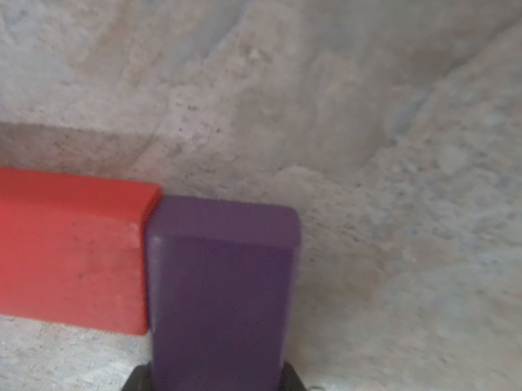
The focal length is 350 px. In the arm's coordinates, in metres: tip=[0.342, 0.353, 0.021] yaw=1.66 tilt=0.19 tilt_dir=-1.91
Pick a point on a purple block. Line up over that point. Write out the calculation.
Purple block: at (213, 358)
Where the gripper would land: (214, 374)
Gap right in the image ≈ 0.003 m
Gap up in the image ≈ 0.019 m
Image right, in the arm's axes = (cos(yaw), sin(yaw)) = (cos(1.66), sin(1.66)) = (-0.089, 0.996)
Image up, in the arm's axes = (-sin(yaw), cos(yaw)) = (-0.996, -0.089)
Move = gap right · image right + gap up · image up = 0.003 · (-0.089, 0.996) + 0.019 · (-0.996, -0.089) = (-0.019, 0.001) m
Goal = tip + move = (0.342, 0.353) + (-0.019, 0.001) = (0.323, 0.354) m
Distance to move = √((-0.019)² + 0.001²) = 0.019 m
Lined up already (within 0.02 m)? 0.019 < 0.02, so yes
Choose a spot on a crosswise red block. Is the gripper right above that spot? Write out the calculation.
Crosswise red block: at (5, 241)
Where the gripper would land: (214, 374)
Gap right in the image ≈ -0.042 m
Gap up in the image ≈ 0.043 m
Image right, in the arm's axes = (cos(yaw), sin(yaw)) = (cos(1.66), sin(1.66)) = (-0.089, 0.996)
Image up, in the arm's axes = (-sin(yaw), cos(yaw)) = (-0.996, -0.089)
Move = gap right · image right + gap up · image up = -0.042 · (-0.089, 0.996) + 0.043 · (-0.996, -0.089) = (-0.039, -0.046) m
Goal = tip + move = (0.342, 0.353) + (-0.039, -0.046) = (0.303, 0.307) m
Distance to move = √((-0.039)² + (-0.046)²) = 0.060 m
Lined up (within 0.02 m)? 0.060 ≥ 0.02, so no
